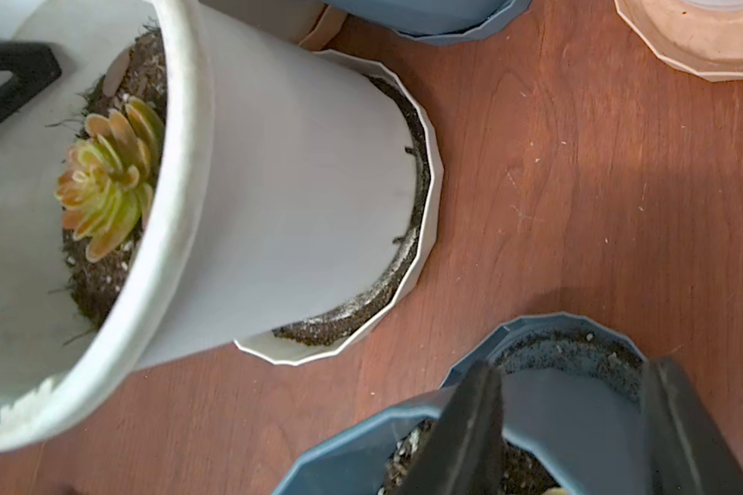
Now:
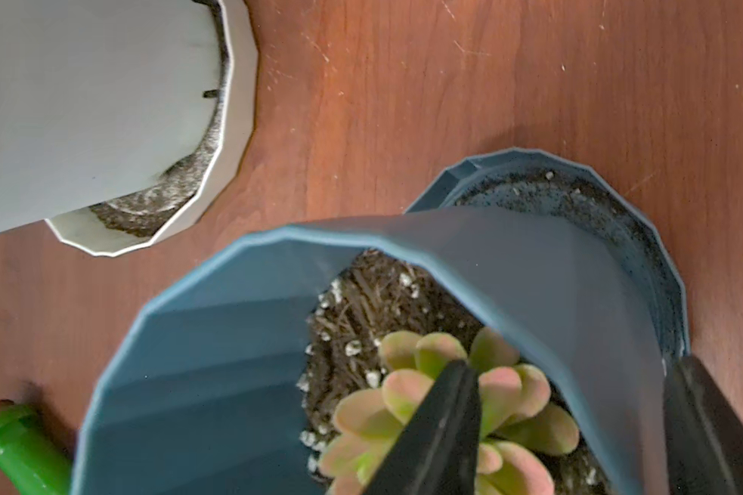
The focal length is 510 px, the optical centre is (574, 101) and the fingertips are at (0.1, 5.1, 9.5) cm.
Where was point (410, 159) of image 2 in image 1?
[465, 305]
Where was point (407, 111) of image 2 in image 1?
[467, 262]
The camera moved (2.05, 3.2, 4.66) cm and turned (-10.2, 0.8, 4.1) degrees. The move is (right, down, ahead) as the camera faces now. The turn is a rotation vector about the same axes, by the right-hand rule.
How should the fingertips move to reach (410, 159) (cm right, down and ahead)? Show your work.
In image 1: (465, 305)
Lens distortion: small
Without the rotation = (465, 305) rotated by (10.2, -0.8, -4.1) degrees = (475, 213)
Disparity in x = 475 - 410 = 65 px
Pixels from centre = 475 - 574 = -99 px
Depth = (focal length * move right - pixels from centre * move ahead) / disparity = (510 * 2.05 - (-99) * 4.66) / 65 = (1045.5 - (-461.34)) / 65 = 1506.84 / 65 = 23.2 cm
Right of the camera = (x - centre x) * depth / focal length = (410 - 574) * 23.2 / 510 = -7.5 cm
Down from the camera = (y - centre y) * depth / focal length = (159 - 101) * 23.2 / 510 = 2.6 cm
Offset = (right, down, depth) - fingertips = (-7.5, 2.6, 23.2) - (0.1, 5.1, 9.5) = (-7.6, -2.5, 13.7) cm
Between the fingers? no
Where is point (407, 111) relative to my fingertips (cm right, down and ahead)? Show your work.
In image 1: (467, 262)
Lens distortion: small
Without the rotation = (467, 262) rotated by (10.2, -0.8, -4.1) degrees = (472, 174)
Disparity in x = 472 - 407 = 65 px
Pixels from centre = 472 - 574 = -102 px
Depth = (focal length * move right - pixels from centre * move ahead) / disparity = (510 * 2.05 - (-102) * 4.66) / 65 = (1045.5 - (-475.32)) / 65 = 1520.82 / 65 = 23.4 cm
Right of the camera = (x - centre x) * depth / focal length = (407 - 574) * 23.4 / 510 = -7.7 cm
Down from the camera = (y - centre y) * depth / focal length = (111 - 101) * 23.4 / 510 = 0.5 cm
Offset = (right, down, depth) - fingertips = (-7.7, 0.5, 23.4) - (0.1, 5.1, 9.5) = (-7.8, -4.6, 13.9) cm
Between the fingers? no
